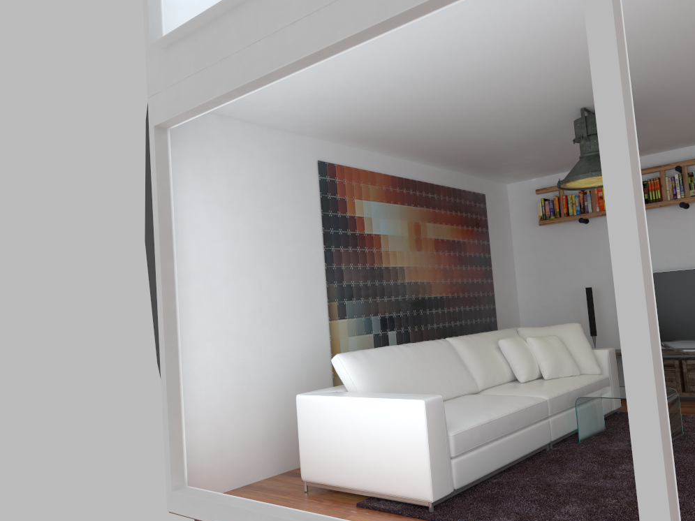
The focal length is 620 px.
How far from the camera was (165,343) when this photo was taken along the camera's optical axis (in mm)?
3526

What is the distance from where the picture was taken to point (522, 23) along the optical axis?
10.5ft

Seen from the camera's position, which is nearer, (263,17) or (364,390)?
(263,17)

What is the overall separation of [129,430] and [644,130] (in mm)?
5084

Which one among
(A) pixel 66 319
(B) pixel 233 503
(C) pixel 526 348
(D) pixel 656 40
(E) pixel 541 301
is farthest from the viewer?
(E) pixel 541 301

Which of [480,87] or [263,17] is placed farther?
[480,87]

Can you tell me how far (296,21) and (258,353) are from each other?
2254mm

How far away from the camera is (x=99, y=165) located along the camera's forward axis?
5.23 meters

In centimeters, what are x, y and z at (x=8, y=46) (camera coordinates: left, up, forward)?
(249, 157, 454)

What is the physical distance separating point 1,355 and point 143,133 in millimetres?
2289

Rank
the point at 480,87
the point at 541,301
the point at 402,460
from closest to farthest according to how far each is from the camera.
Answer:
the point at 402,460 < the point at 480,87 < the point at 541,301

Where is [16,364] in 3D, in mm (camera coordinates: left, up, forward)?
(2373, -749, 4431)

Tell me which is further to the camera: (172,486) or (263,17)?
(172,486)

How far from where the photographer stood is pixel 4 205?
4561mm

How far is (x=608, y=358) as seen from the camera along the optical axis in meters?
5.43

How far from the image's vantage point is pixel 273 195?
4576 mm

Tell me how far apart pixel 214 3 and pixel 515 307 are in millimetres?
4812

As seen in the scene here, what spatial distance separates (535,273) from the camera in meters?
7.30

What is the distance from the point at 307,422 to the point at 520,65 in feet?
8.33

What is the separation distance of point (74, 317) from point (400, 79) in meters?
3.12

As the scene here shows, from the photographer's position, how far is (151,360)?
540cm

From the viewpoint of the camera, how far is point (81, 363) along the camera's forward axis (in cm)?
486

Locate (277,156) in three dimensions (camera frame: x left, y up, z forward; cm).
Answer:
(52, 78, 465)
